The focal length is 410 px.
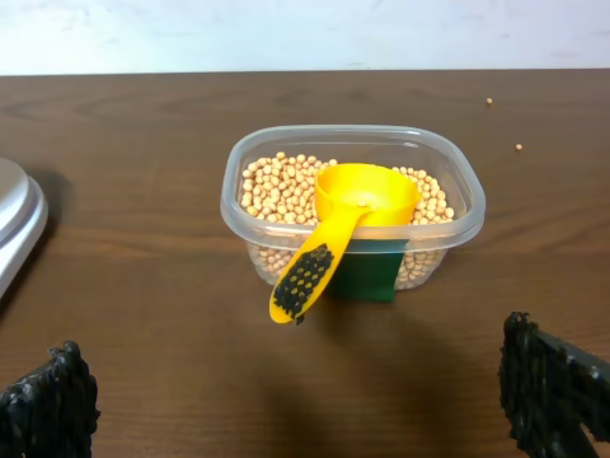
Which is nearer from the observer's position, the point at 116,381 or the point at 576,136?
the point at 116,381

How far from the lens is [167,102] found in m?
0.492

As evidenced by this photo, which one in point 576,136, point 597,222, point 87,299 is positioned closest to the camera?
point 87,299

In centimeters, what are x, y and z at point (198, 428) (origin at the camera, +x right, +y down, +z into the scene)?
(-5.7, 10.7, 21.7)

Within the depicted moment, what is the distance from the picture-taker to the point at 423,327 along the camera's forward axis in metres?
0.269

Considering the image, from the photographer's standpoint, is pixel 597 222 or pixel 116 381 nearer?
pixel 116 381

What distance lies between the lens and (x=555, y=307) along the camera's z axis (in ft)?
0.932

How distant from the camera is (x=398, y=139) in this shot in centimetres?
30.3

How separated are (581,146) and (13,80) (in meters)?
0.696

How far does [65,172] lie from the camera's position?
38.3 centimetres

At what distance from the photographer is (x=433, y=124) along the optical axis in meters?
0.462

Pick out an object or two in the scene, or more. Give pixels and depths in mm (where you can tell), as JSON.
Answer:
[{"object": "scoop", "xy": [350, 209], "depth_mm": 233}, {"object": "tub", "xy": [458, 209]}]

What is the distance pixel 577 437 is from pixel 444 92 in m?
0.517

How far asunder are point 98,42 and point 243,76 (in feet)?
0.640

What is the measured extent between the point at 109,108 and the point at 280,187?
315 millimetres

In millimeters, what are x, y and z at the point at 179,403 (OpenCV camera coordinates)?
(-70, 98, 226)

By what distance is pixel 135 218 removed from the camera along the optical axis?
337mm

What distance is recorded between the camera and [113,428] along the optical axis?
21.5 cm
